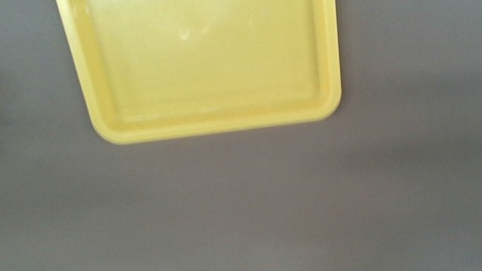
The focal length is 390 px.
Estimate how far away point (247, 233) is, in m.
0.611
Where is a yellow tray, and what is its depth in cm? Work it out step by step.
Position in the image: (197, 10)
Opposite edges: (66, 37), (334, 4)
Size in the image = sqrt((334 - 66)^2 + (37 - 4)^2) = 270 px
Real size: about 33.7 cm
Depth = focal length * real size / size in the image = 390 * 33.7 / 270 = 48.7 cm
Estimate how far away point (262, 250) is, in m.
0.621
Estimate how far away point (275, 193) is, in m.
0.589
